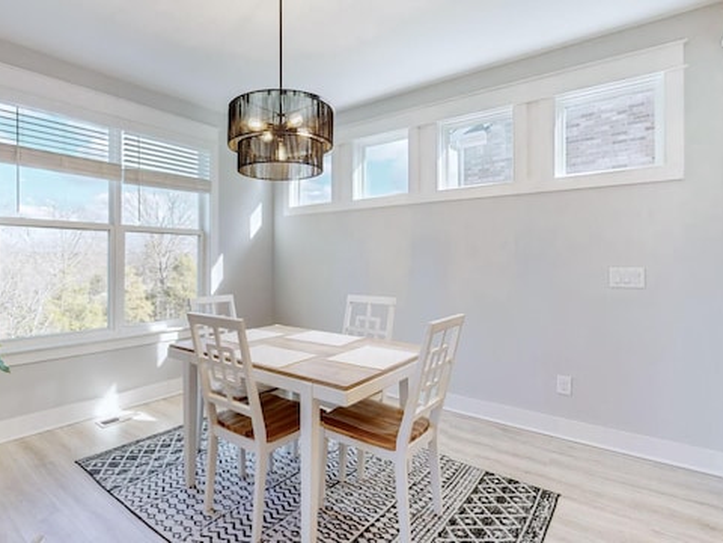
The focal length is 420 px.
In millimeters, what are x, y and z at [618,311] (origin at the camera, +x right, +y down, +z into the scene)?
(1653, 257, 2755)

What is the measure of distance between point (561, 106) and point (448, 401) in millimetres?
2372

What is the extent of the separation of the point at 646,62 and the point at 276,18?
227 cm

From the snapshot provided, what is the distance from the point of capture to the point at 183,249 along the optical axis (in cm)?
383

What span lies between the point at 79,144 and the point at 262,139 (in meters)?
2.07

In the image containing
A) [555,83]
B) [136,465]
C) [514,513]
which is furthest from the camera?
[555,83]

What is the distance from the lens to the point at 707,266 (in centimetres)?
249

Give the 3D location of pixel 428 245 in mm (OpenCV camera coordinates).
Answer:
(555, -221, 3509)

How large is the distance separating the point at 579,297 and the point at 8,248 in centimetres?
393

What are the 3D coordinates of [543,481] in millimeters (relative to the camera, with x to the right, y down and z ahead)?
(997, 1158, 2340)

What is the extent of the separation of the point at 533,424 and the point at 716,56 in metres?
2.52

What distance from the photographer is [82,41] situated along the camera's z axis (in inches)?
107

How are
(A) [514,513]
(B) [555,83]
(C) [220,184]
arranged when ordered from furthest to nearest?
(C) [220,184], (B) [555,83], (A) [514,513]

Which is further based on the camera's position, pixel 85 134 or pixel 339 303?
pixel 339 303

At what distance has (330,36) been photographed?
107 inches

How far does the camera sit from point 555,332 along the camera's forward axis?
2975 millimetres

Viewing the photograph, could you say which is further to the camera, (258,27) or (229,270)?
(229,270)

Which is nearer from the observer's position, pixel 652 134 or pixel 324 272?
pixel 652 134

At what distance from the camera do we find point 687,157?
8.28ft

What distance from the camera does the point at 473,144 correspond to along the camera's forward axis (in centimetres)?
337

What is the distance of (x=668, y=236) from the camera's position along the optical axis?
102 inches

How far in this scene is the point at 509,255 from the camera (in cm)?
313

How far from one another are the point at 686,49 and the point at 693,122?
0.44m
